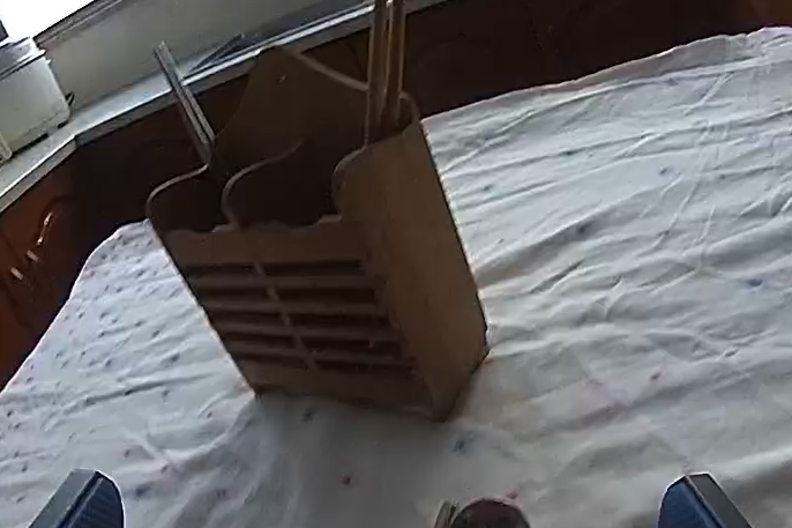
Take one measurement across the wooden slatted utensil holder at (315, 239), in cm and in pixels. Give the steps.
Real span: about 19.0 cm
Edge pixels: (261, 53), (351, 400)
Span in the image = sqrt((351 - 261)^2 + (400 - 53)^2) = 358 px
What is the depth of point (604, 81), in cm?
62.5
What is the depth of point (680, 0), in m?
1.207
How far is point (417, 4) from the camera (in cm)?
129.5
